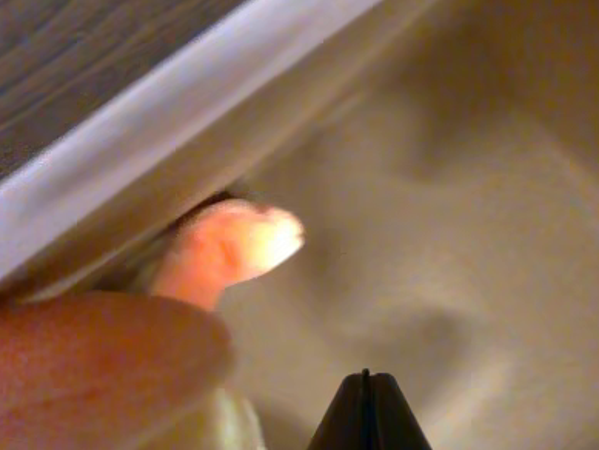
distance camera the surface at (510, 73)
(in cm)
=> 12.5
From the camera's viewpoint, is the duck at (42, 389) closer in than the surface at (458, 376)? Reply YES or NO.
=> YES.
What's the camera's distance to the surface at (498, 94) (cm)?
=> 12.6
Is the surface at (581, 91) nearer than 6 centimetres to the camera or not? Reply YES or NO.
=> NO.
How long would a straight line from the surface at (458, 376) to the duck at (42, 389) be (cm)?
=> 10.3
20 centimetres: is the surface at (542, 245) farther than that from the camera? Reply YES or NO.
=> NO.
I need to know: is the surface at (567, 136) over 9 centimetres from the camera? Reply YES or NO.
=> YES.
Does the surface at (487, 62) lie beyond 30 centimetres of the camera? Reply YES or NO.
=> NO.
